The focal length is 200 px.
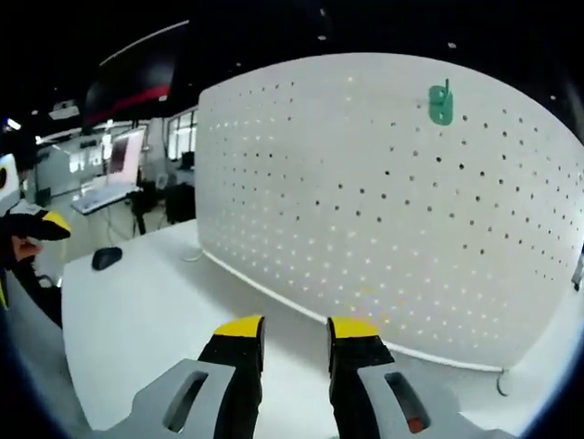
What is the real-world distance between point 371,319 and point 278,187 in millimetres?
221

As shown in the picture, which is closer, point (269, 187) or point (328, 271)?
point (328, 271)

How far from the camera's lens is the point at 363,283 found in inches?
8.75

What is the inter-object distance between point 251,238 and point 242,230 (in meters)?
0.024

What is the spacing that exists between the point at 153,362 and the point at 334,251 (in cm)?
28.4

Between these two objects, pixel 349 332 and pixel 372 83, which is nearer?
pixel 349 332

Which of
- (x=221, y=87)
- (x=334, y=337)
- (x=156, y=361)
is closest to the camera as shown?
(x=334, y=337)

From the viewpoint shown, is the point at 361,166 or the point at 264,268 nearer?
the point at 361,166

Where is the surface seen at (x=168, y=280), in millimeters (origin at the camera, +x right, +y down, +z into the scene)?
(-244, 118, 317)

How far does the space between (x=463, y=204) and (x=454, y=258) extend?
5.8 cm

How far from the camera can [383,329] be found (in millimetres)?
218

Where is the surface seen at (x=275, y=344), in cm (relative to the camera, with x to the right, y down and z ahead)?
(-2.3, 16.8, 22.6)

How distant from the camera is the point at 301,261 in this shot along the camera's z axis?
0.883 feet

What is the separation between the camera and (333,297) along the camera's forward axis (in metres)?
0.252

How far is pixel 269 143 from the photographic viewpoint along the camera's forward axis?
254 mm

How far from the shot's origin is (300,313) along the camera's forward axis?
288 millimetres

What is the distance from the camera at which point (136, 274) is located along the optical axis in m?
0.309

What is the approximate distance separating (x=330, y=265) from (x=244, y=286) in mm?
179

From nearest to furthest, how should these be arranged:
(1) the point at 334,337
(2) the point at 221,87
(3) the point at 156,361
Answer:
1. (1) the point at 334,337
2. (3) the point at 156,361
3. (2) the point at 221,87

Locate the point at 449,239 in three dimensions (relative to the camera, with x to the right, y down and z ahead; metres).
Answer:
(0.162, 0.020, 0.154)

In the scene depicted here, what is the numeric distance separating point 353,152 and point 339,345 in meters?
0.183

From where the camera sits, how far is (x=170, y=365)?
0.519ft

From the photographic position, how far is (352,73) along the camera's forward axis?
168 mm
